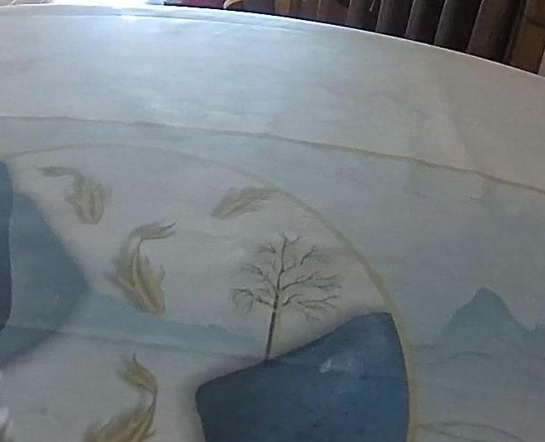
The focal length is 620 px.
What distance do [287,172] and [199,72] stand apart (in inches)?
4.42

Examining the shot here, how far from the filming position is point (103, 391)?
187 mm

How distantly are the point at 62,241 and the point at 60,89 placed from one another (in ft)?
0.452

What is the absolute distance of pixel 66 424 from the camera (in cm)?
17.5

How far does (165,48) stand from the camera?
39.4cm

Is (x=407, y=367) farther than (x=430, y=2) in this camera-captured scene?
No

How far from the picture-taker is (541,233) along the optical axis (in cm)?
29.1

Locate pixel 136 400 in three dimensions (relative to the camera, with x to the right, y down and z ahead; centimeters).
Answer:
(-4.3, 5.6, 18.6)

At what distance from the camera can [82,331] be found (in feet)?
0.672

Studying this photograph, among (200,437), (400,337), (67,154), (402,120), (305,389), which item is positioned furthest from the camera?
(402,120)

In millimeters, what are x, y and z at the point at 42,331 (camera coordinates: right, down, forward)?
(-80, 36, 203)

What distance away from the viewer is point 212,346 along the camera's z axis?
0.680ft

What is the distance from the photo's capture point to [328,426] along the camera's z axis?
0.188 meters

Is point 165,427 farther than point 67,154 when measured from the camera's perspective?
No

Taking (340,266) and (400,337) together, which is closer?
(400,337)

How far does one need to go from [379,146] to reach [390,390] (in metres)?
0.158

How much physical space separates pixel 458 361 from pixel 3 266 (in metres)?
0.176

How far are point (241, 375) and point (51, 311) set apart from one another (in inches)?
2.86

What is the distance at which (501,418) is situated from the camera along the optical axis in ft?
0.657

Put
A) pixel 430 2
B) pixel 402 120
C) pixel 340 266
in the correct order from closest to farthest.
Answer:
pixel 340 266, pixel 402 120, pixel 430 2

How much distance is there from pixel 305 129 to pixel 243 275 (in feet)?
0.395

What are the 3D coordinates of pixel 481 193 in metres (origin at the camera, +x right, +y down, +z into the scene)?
(0.107, -0.018, 0.308)

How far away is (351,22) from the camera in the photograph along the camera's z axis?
109.0cm
